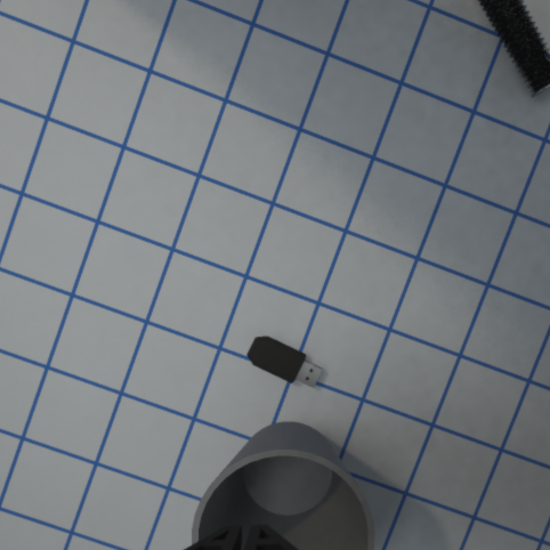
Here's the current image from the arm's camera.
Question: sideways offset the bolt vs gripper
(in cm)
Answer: right: 12.6 cm

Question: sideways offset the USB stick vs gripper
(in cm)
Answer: right: 0.1 cm

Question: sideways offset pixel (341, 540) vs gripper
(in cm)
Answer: right: 3.2 cm

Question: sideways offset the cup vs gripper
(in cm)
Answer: right: 0.6 cm

